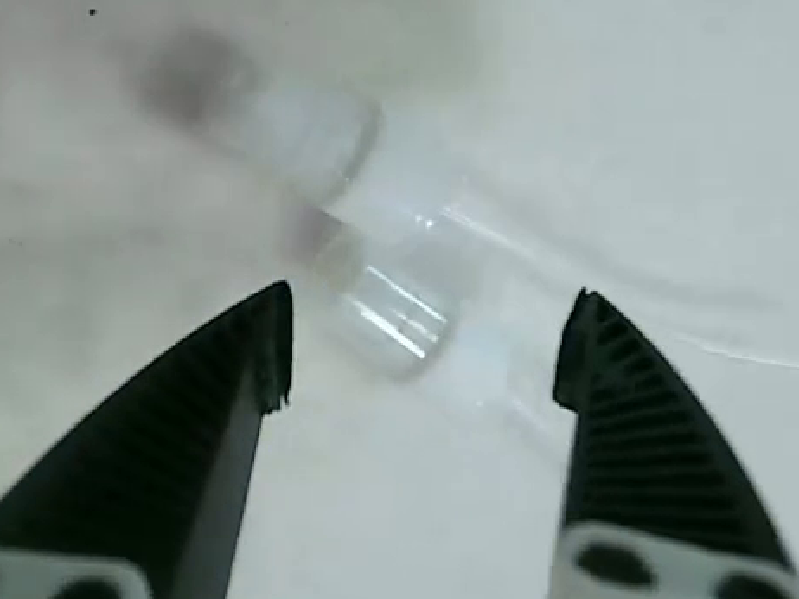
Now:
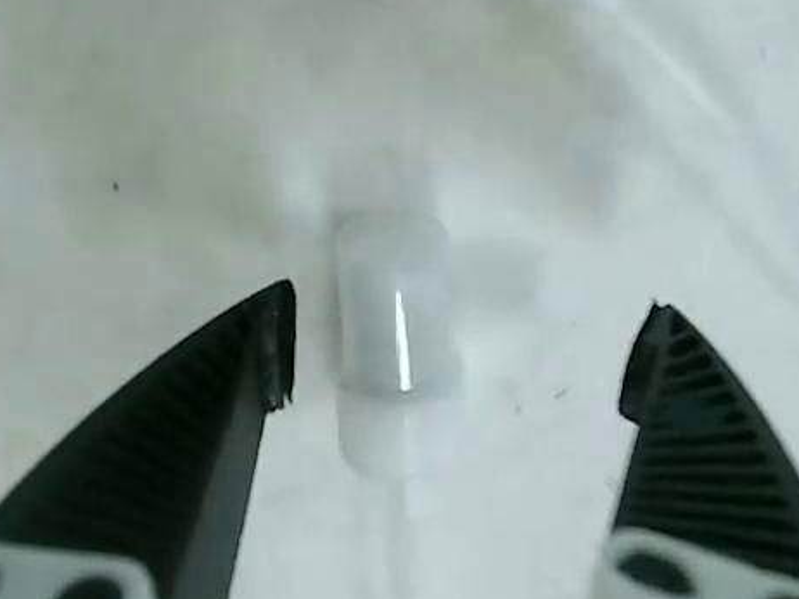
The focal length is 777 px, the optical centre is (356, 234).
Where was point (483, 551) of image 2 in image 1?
out of view
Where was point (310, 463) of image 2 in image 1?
out of view
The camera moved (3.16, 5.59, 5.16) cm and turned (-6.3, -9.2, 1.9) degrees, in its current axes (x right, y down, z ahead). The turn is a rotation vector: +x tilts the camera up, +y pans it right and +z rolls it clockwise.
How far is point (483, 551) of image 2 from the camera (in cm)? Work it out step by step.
In image 1: out of view, so can't triangulate
Depth ≈ 16.6 cm
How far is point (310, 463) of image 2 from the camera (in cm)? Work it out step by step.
In image 1: out of view, so can't triangulate
Depth ≈ 15.6 cm
